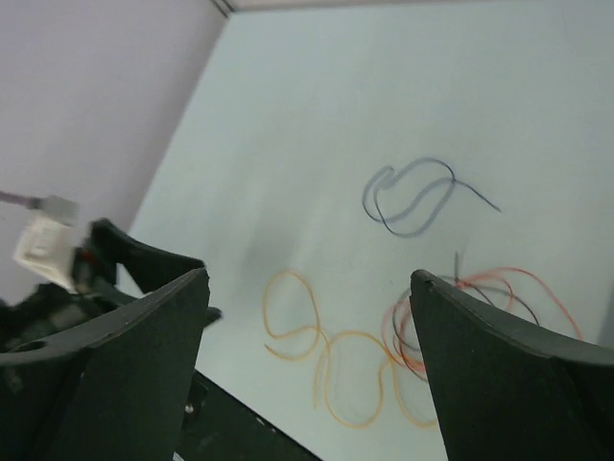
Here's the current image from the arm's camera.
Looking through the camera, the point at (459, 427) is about 0.099 metres away.
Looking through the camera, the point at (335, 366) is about 0.512 metres away.
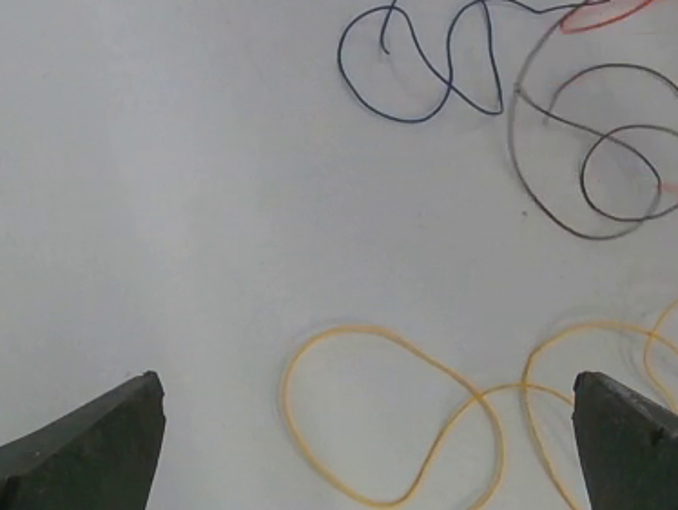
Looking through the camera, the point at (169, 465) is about 0.356 metres away.
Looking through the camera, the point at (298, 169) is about 0.431 metres away.
